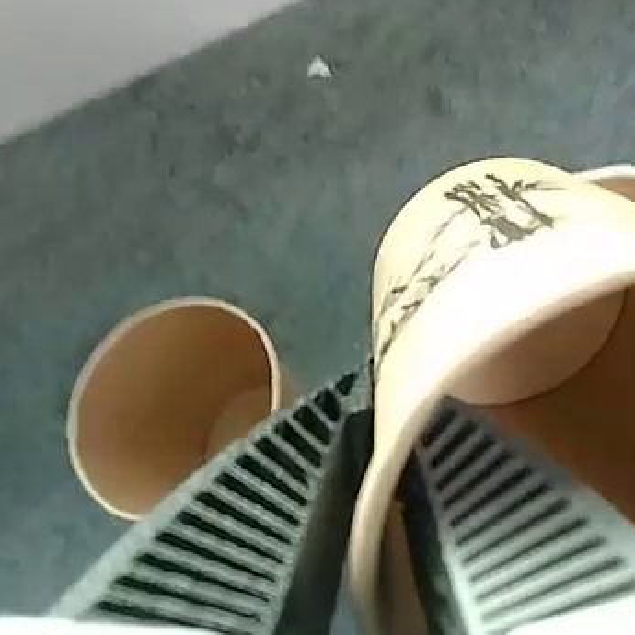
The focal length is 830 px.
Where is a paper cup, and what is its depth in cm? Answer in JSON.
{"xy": [186, 372], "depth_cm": 33.5}
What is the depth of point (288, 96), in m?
0.438
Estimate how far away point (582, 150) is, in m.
0.394
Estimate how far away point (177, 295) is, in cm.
40.1
